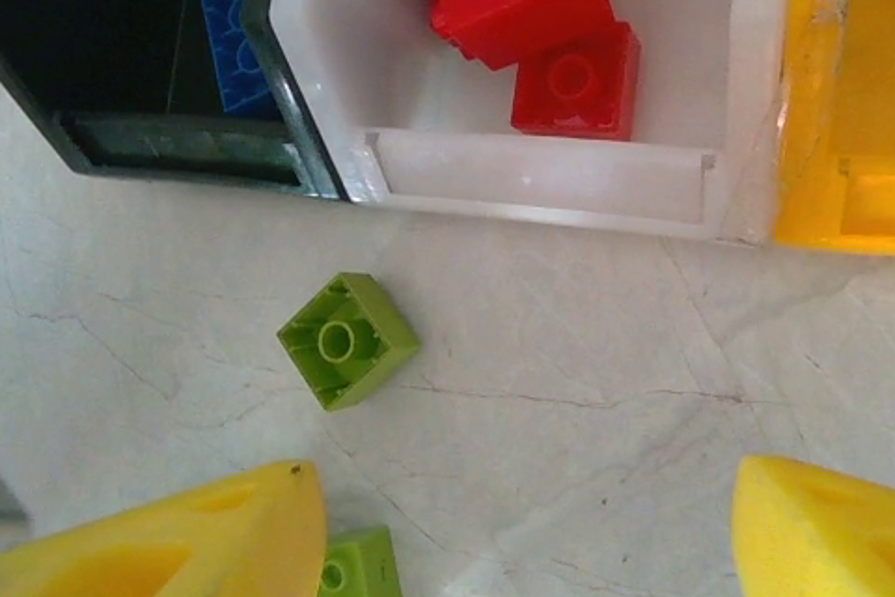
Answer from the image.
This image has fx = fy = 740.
**The white container at <349, 40>: move left or right to align with the gripper?**
right

**Which vertical image direction gets the gripper out of the way of the white container at <349, 40>?**
down

**Would 30 centimetres of travel straight ahead put the fingertips further forward than the white container at <349, 40>? Write 1 for yes and 0 for no.**
1

